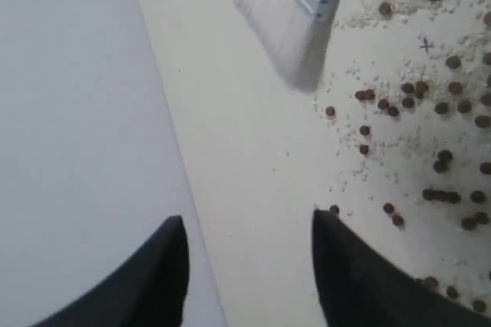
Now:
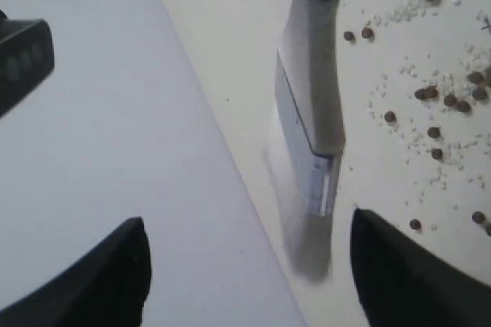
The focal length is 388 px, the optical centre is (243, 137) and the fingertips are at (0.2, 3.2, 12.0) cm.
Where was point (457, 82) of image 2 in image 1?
[392, 89]
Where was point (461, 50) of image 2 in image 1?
[400, 62]
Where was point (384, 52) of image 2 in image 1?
[336, 52]
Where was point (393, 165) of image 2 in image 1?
[324, 155]
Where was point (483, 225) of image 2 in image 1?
[391, 215]
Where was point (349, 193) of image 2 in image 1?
[281, 177]
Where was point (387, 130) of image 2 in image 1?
[325, 123]
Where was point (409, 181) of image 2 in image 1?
[336, 171]
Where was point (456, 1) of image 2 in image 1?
[404, 19]
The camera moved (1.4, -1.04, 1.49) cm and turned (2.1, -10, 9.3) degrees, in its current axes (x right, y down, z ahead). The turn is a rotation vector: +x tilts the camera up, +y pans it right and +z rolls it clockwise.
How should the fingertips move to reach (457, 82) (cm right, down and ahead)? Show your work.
Match in image 1: (392, 89)
Lens distortion: small
Corrected for the turn = (392, 89) rotated by (-2.1, 10, -9.3) degrees = (465, 69)
Shift in y = 69 - 82 = -13 px
Pixels from centre = 69 - 137 = -68 px
Depth = (focal length * move down - pixels from centre * move ahead) / shift = (388 * (-1.04) - (-68) * 1.49) / (-13) = (-403.52 - (-101.32)) / (-13) = -302.2 / (-13) = 23.2 cm
Right of the camera ≈ 12.6 cm
Down from the camera ≈ -3.3 cm
From the fingertips = (right, down, depth) - fingertips = (12.6, -3.3, 23.2) - (0.2, 3.2, 12.0) = (12.4, -6.5, 11.2) cm
Between the fingers? no
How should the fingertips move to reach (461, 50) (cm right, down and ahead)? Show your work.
Match in image 1: (400, 62)
Lens distortion: small
Corrected for the turn = (400, 62) rotated by (-2.1, 10, -9.3) degrees = (469, 39)
Shift in y = 39 - 50 = -11 px
Pixels from centre = 39 - 137 = -98 px
Depth = (focal length * move down - pixels from centre * move ahead) / shift = (388 * (-1.04) - (-98) * 1.49) / (-11) = (-403.52 - (-146.02)) / (-11) = -257.5 / (-11) = 23.4 cm
Right of the camera ≈ 12.9 cm
Down from the camera ≈ -5.2 cm
From the fingertips = (right, down, depth) - fingertips = (12.9, -5.2, 23.4) - (0.2, 3.2, 12.0) = (12.7, -8.4, 11.4) cm
Between the fingers? no
